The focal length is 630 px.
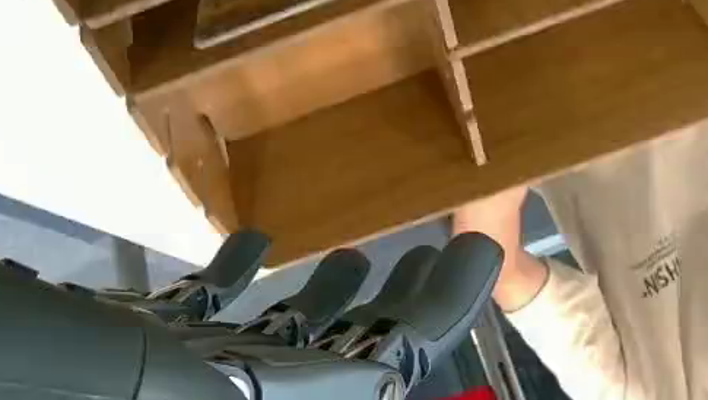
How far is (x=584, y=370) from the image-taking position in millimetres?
652

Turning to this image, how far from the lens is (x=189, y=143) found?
0.226m

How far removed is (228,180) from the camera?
0.841 feet

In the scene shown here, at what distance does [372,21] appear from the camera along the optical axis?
0.752 ft
